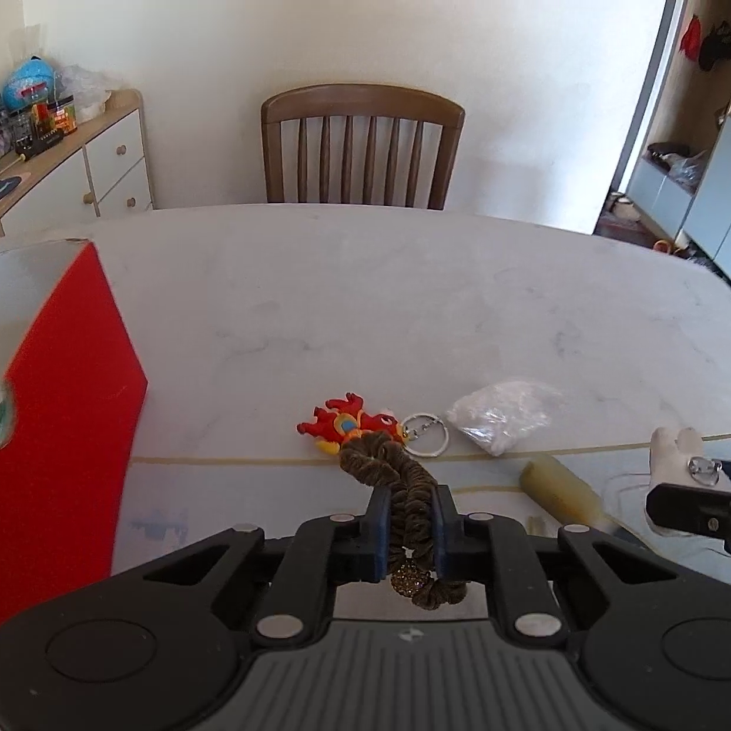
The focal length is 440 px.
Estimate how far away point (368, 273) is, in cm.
35.0
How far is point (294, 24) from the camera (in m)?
0.695
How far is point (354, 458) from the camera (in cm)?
17.4
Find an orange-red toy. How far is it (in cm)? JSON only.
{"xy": [344, 422], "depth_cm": 23.3}
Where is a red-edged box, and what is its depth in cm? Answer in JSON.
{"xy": [37, 341], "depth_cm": 12.5}
